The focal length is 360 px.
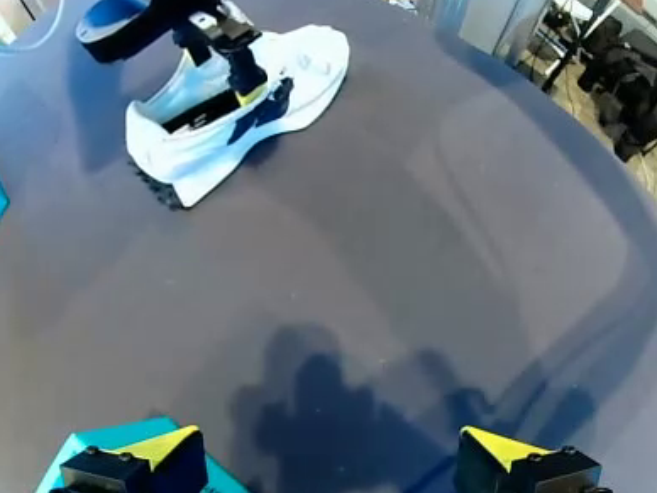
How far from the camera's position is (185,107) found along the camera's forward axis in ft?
1.129

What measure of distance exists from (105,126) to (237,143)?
229 millimetres

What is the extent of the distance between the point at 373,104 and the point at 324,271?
0.722ft

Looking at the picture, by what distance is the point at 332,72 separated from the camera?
1.274 feet

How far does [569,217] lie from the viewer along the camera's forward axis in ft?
1.203

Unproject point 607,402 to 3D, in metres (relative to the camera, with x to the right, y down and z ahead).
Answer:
(0.323, 0.165, 0.290)

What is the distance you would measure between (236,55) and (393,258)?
23.0 centimetres

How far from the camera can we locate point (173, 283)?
0.333 meters

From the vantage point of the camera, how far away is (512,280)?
338 mm

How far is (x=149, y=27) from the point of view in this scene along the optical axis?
0.183 metres

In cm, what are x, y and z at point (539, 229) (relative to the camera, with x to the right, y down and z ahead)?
(23.9, -2.6, 35.9)

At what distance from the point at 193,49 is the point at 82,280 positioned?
0.269 metres

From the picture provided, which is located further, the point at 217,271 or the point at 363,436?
the point at 217,271

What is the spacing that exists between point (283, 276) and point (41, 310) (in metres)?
0.302

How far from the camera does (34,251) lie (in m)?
0.347

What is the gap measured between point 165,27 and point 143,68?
1.099 feet

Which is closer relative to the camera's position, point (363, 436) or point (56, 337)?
point (363, 436)

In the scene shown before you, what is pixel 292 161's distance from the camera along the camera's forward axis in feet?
1.251

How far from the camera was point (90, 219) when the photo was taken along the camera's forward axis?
0.360 m

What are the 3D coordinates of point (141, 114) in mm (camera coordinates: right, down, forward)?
(-172, -129, 287)

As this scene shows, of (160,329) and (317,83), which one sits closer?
(160,329)
